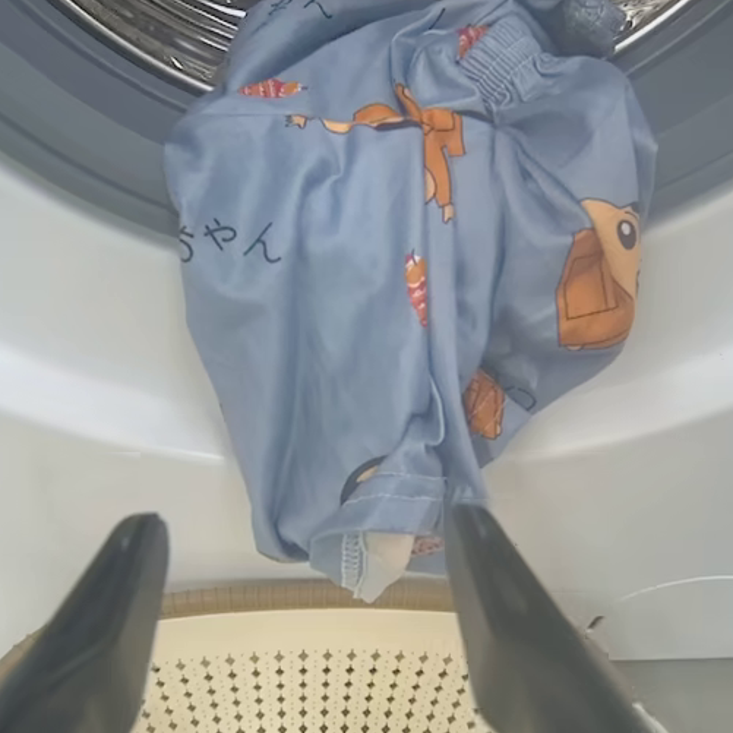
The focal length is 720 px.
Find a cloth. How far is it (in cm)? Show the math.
Position in the image: (408, 158)
Opposite edges: (182, 270), (634, 300)
Span in pixels = sqrt((634 - 182)**2 + (300 - 270)**2) = 453 px
Physical span ~ 13.0 cm
Depth = focal length * physical span / span in pixels = 720 * 13.0 / 453 = 20.7 cm
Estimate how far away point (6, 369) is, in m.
0.26
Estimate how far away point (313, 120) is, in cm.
21.1
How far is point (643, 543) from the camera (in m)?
0.33
